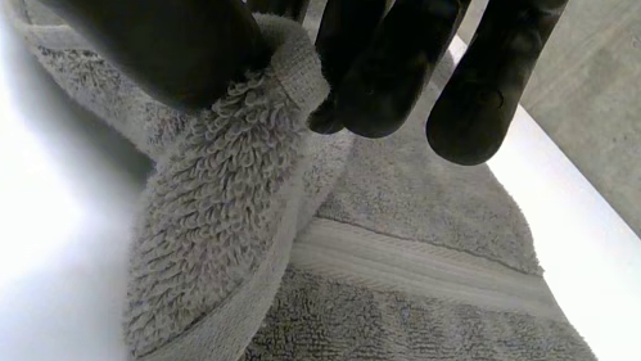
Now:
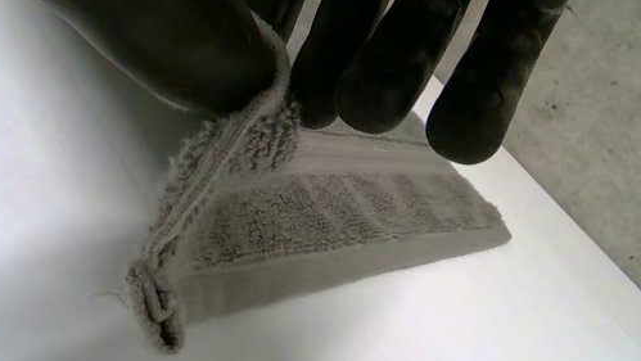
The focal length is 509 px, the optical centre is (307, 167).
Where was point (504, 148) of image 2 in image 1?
[629, 227]
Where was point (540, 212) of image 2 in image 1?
out of view
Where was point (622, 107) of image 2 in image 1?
out of view
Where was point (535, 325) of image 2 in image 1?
out of view
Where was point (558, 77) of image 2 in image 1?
out of view
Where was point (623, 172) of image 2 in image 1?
out of view
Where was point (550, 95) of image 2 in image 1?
out of view
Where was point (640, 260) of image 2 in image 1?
out of view
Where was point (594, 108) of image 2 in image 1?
out of view
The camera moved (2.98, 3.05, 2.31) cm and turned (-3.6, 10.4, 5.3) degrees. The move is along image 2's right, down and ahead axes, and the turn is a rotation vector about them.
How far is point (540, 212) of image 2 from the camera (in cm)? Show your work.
Match in image 1: out of view, so can't triangulate
Depth by eye: about 54.1 cm
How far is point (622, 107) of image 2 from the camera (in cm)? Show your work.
Match in image 1: out of view, so can't triangulate
Depth by eye: about 56.9 cm
